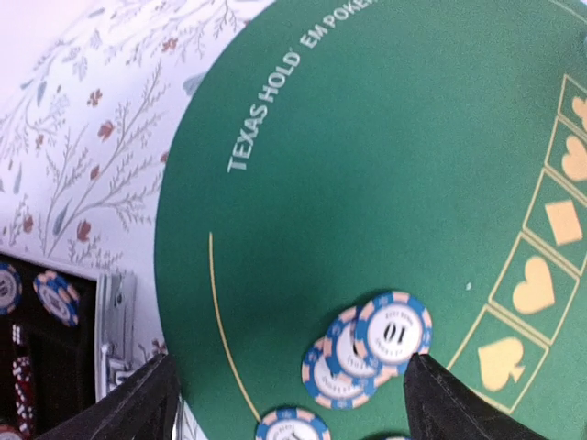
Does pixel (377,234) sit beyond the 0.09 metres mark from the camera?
Yes.

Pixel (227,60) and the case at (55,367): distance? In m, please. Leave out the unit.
0.246

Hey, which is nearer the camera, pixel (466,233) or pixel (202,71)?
pixel (466,233)

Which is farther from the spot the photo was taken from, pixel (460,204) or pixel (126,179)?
pixel (126,179)

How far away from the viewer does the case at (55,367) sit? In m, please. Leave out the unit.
0.160

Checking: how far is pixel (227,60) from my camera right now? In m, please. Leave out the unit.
0.188

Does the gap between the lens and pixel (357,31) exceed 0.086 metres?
Yes.

